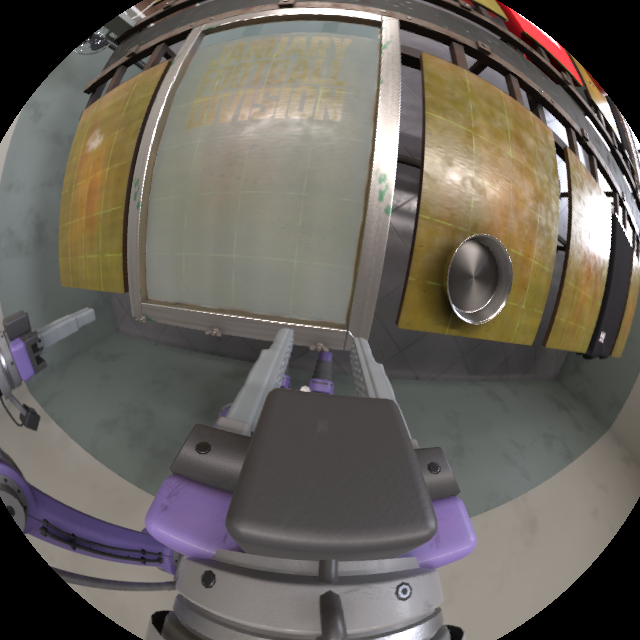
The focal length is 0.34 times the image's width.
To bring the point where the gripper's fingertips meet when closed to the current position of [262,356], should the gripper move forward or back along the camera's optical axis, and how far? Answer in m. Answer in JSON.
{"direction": "back", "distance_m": 0.047}

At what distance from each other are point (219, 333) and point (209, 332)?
0.02 meters

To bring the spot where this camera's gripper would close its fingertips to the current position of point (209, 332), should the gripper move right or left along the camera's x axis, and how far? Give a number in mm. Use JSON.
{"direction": "left", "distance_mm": 179}

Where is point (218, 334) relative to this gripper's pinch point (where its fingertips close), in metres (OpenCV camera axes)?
(-0.161, 0.005, 0.153)

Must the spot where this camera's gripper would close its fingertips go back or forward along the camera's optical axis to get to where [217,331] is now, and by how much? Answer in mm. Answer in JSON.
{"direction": "forward", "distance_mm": 159}

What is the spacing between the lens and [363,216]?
0.959 ft

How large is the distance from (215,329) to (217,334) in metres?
0.01

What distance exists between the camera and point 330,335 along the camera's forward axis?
33.4 centimetres

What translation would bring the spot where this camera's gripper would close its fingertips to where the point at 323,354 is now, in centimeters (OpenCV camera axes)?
(1.3, 12.6, 74.5)

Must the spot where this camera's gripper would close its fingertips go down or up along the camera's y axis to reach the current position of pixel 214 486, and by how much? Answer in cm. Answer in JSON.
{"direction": "down", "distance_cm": 2.3}

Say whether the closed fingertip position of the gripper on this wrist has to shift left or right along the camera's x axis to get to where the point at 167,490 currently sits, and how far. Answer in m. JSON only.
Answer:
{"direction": "left", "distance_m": 0.038}

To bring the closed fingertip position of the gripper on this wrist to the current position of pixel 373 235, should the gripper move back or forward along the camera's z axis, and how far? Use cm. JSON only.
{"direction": "forward", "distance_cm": 11.5}

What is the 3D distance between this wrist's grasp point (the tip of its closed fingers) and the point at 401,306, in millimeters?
229

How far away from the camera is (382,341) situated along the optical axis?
1420 mm

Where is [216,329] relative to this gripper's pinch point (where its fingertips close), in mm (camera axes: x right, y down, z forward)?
(-168, -2, 160)

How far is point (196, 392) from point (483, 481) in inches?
63.18

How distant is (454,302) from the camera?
32.7 cm

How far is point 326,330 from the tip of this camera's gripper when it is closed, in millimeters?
164

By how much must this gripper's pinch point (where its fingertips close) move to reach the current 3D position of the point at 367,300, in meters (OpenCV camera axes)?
(0.067, -0.046, 0.147)

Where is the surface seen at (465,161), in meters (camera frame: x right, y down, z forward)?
(0.252, -0.274, 0.252)
